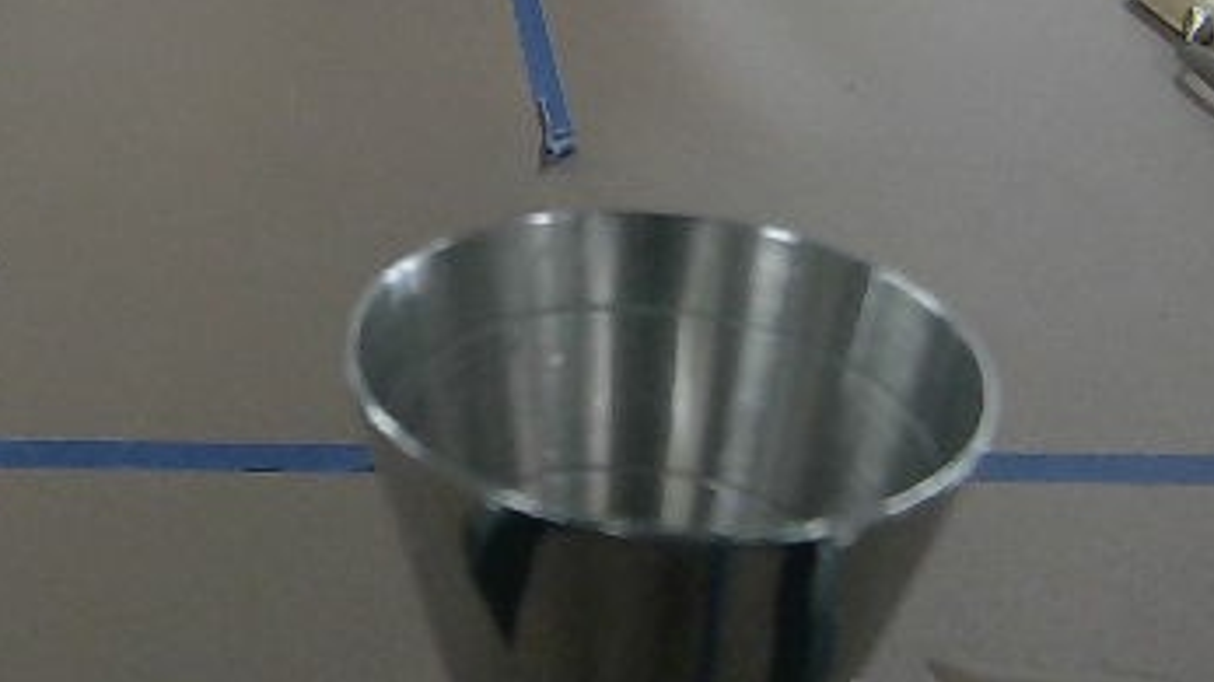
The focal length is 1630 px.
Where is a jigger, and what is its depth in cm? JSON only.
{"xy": [676, 442], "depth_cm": 14.4}
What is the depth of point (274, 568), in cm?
28.6
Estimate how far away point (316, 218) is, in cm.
42.6
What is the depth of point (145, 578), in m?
0.28
